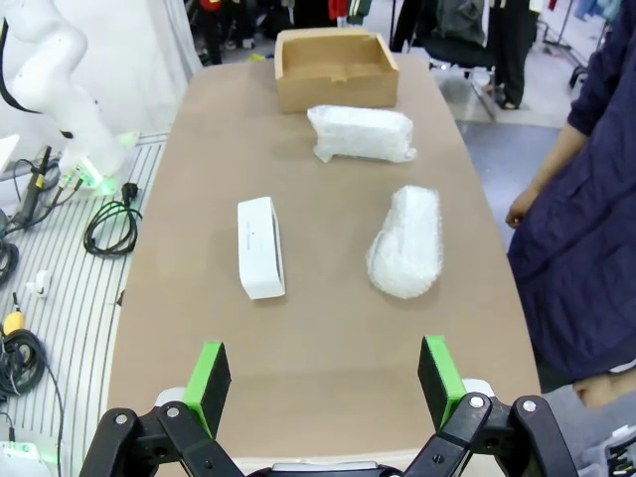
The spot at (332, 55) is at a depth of 789 millimetres.
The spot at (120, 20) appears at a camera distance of 1309 millimetres.
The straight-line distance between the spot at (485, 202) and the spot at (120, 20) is 1754 millimetres.
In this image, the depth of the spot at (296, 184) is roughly 608 millimetres.
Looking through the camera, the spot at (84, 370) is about 570 millimetres away.
